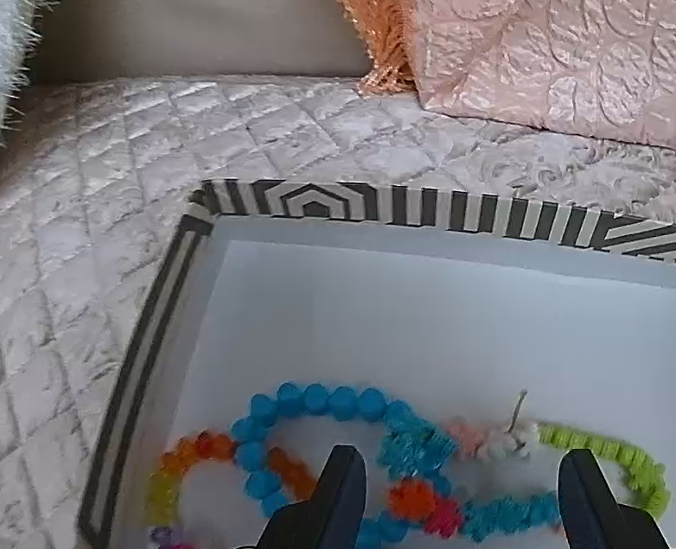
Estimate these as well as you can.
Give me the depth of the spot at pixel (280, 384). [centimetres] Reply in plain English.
The depth of the spot at pixel (280, 384) is 18.0 cm.
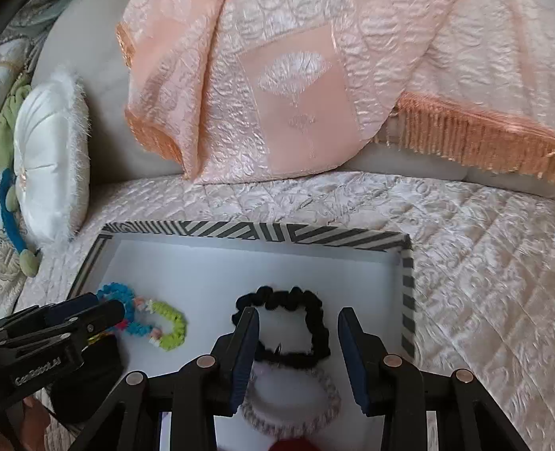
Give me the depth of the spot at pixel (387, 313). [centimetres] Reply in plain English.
The depth of the spot at pixel (387, 313) is 14.1 cm.
